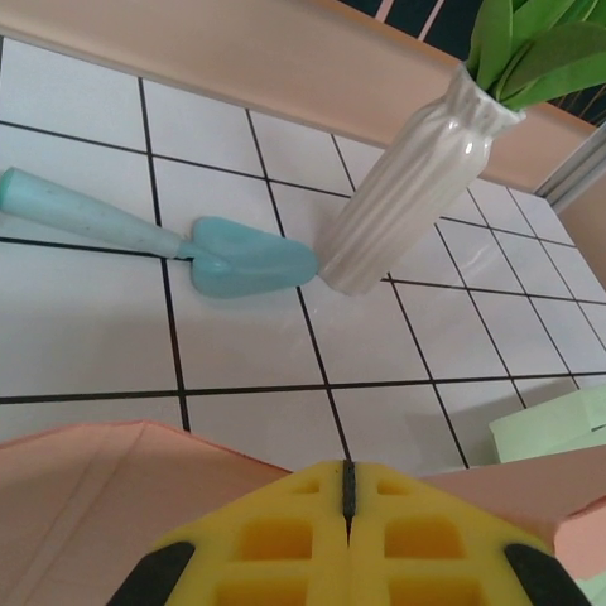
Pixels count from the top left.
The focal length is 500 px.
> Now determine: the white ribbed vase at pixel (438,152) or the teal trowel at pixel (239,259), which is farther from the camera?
The teal trowel
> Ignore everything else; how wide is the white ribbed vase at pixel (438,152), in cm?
5.6 centimeters
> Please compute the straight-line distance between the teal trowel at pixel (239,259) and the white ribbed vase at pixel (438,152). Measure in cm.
15.3 centimeters
